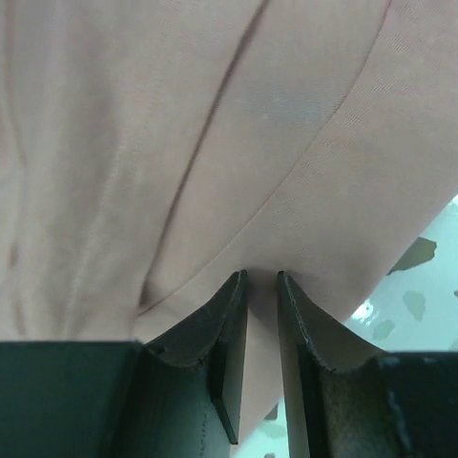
For alignment with the cloth near (149, 148), what lateral step should the arm take? In mm, please.
Answer: left: 42 mm
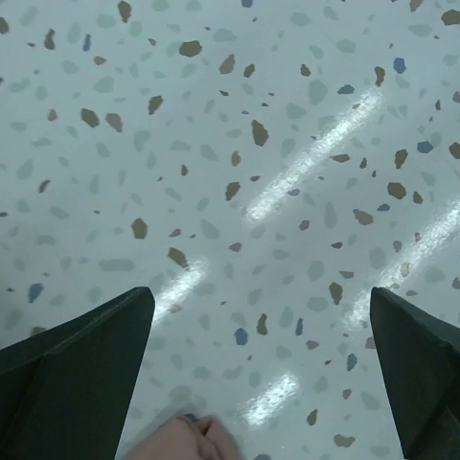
For alignment with the pink cloth near (183, 440), what lateral step should the arm take? In mm, please.
Answer: left: 72 mm
